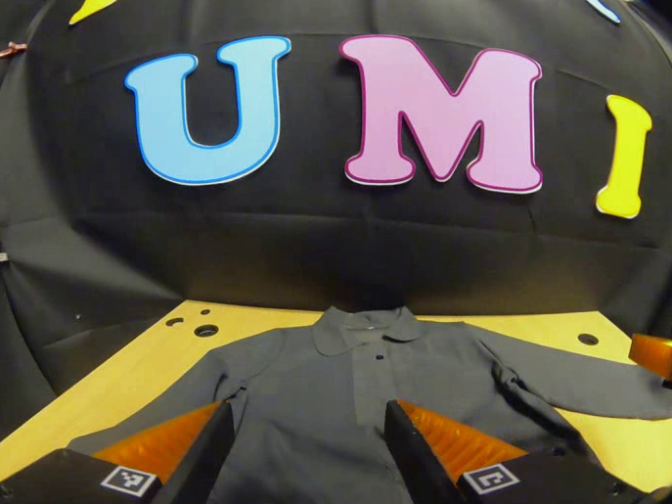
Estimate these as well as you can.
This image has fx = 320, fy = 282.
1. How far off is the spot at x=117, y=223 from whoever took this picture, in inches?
Depth: 23.5 inches.
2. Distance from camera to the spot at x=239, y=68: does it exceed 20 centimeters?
Yes
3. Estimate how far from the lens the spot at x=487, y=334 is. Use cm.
Looks like 54.3 centimeters.
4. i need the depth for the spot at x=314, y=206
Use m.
0.543 meters.
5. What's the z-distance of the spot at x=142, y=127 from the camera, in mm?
About 486 millimeters from the camera.
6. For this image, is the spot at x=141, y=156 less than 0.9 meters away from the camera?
Yes
